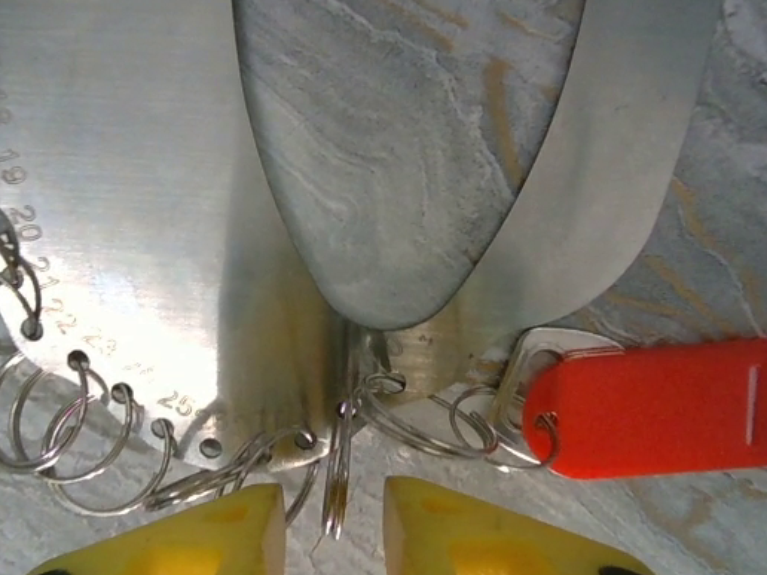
Q: Work out how far left or right the red-headed key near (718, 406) is from the claw.
1) 6.4 centimeters right
2) 6.4 centimeters left
A: 1
Q: Work out how far left or right the broad polished metal plate near (127, 176) is from the claw.
1) 3.5 centimeters left
2) 3.5 centimeters right
A: 1
Q: how far till the fingertips are even with the red-headed key
A: 0.8 centimeters.
Q: how far ahead along the gripper direction is the broad polished metal plate near (127, 176)
1) 2.7 centimeters
2) 1.5 centimeters
A: 1
